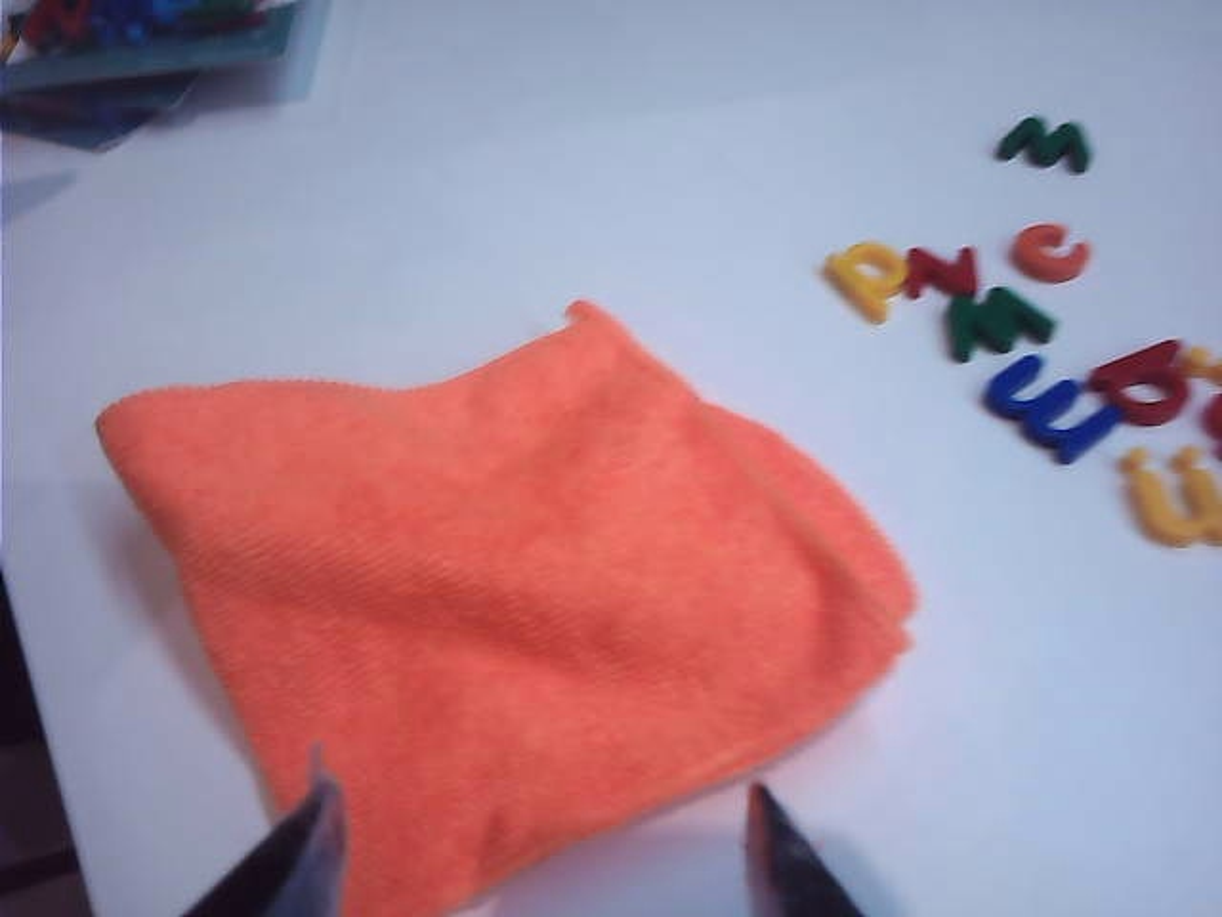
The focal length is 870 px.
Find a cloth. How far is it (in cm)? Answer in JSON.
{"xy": [516, 591], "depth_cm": 20.1}
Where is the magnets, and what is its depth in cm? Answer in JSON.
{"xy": [1001, 321], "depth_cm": 28.1}
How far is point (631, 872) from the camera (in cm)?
19.6
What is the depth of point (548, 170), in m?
0.36
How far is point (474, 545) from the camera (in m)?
0.21
